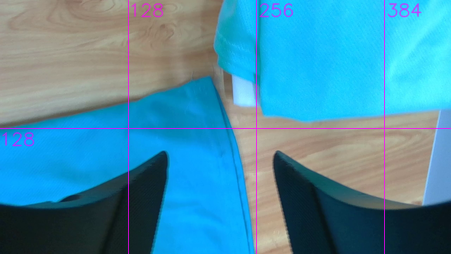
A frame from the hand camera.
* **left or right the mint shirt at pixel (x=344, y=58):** right
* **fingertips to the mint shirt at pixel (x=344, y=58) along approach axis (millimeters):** 53
